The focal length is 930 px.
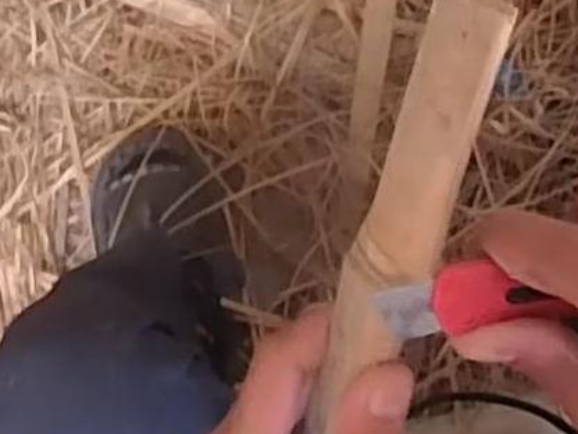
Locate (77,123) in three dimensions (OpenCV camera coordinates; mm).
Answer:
(-227, -101, 989)

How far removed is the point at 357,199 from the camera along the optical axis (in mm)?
875

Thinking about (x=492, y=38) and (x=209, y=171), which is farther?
(x=209, y=171)

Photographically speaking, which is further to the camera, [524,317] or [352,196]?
[352,196]

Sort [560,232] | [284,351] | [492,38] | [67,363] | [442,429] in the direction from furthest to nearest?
[442,429] → [67,363] → [284,351] → [560,232] → [492,38]

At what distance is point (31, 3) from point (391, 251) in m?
0.785

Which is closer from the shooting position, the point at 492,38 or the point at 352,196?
the point at 492,38

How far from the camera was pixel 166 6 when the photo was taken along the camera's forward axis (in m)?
0.939

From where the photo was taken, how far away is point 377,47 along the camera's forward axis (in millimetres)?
790

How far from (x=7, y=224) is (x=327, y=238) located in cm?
35.9

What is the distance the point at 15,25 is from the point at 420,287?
81.4cm

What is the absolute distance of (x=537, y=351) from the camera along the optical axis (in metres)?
0.288

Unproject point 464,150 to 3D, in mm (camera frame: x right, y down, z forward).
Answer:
(49, -18, 264)

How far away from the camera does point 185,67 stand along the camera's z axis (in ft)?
3.125

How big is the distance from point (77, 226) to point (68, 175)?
5.5cm

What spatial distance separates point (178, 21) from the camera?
3.106ft

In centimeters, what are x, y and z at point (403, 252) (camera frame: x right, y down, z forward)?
(3.4, 1.1, 28.2)

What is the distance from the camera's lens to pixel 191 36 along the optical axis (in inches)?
37.18

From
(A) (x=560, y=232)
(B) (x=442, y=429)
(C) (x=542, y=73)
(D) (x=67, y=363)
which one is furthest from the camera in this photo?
(C) (x=542, y=73)

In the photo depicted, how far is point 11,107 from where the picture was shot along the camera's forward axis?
1024mm

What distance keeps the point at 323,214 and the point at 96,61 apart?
314mm

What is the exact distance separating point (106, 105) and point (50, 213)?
0.131m

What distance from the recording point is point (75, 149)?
0.983 metres
